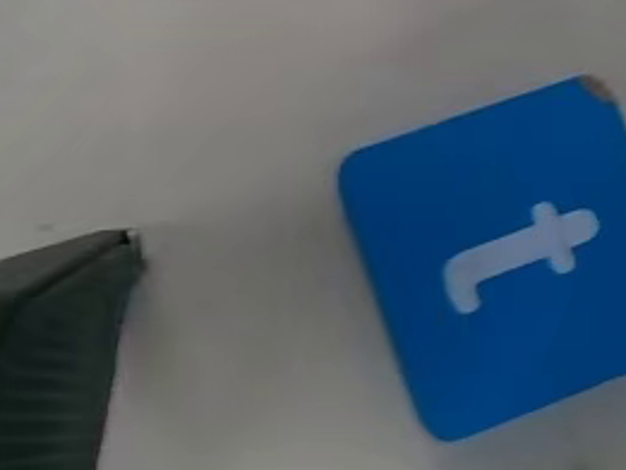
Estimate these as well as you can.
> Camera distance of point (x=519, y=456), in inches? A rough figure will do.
About 4 inches
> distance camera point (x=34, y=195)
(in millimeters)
About 106 millimeters
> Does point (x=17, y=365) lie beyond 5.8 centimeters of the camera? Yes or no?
Yes
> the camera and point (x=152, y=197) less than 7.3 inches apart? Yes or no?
Yes
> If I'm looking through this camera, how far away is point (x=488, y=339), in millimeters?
About 90 millimeters
